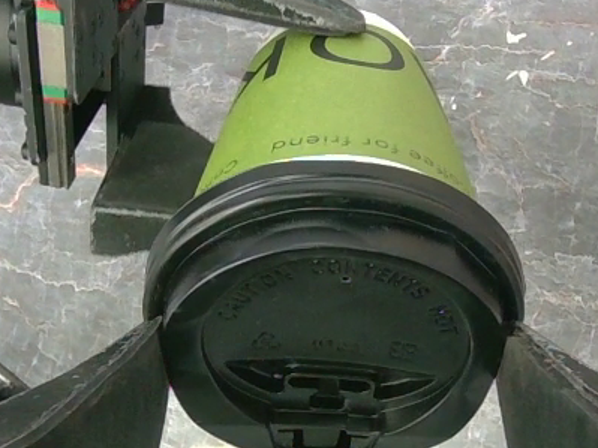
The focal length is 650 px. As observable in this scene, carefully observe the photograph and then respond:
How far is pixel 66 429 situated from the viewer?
0.09m

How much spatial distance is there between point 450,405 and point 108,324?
35.1 centimetres

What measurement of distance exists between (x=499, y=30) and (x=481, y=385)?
11.49 inches

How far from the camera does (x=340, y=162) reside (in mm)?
128

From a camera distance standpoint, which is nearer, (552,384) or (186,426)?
(552,384)

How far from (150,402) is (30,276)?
396 millimetres

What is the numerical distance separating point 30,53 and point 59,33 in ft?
0.04

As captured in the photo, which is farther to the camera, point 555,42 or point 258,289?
point 555,42

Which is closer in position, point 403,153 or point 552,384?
point 552,384

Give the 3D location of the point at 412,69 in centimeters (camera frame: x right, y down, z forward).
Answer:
(3.3, -4.4, 18.6)

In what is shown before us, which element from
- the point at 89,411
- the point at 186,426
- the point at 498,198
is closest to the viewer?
the point at 89,411

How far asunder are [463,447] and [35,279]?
32.8cm

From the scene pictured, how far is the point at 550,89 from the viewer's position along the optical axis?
362 millimetres

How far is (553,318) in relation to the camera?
338 millimetres

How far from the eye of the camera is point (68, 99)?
206 mm

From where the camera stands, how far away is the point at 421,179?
12.9cm

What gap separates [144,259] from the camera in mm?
450

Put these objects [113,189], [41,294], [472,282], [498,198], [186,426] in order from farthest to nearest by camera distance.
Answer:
[41,294]
[186,426]
[498,198]
[113,189]
[472,282]

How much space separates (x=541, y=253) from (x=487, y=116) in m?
0.09

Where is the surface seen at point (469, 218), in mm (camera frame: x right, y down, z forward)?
(34, -1, 128)

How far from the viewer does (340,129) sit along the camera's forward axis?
14.3cm

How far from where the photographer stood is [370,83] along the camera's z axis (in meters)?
0.17

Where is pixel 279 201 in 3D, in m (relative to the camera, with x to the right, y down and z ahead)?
(-0.003, -0.004, 0.123)
